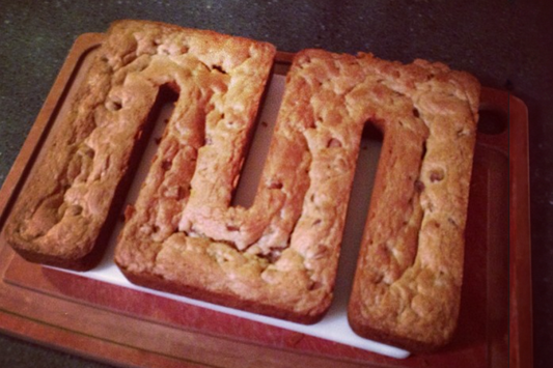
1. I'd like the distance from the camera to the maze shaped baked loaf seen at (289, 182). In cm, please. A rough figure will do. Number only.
62
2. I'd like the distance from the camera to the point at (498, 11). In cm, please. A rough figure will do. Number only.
81
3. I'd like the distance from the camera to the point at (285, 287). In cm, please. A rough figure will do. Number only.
58
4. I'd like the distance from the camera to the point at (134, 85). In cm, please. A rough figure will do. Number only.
66
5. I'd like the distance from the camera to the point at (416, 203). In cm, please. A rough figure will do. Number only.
61
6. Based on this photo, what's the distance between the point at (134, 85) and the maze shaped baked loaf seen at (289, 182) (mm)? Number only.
156
